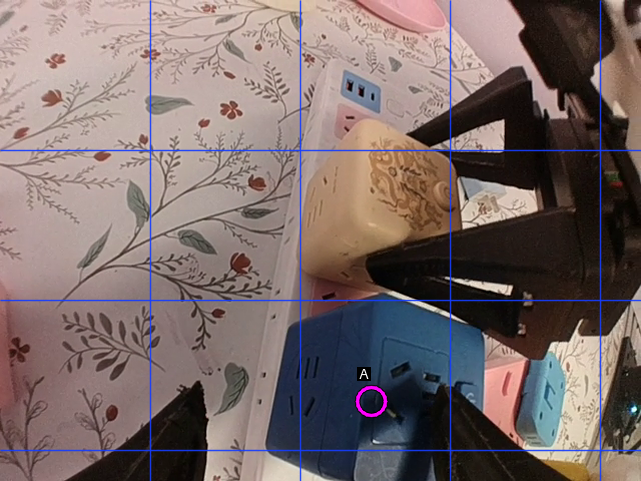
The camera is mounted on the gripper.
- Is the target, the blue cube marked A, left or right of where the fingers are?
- Should be right.
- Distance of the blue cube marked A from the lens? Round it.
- Around 8 cm.
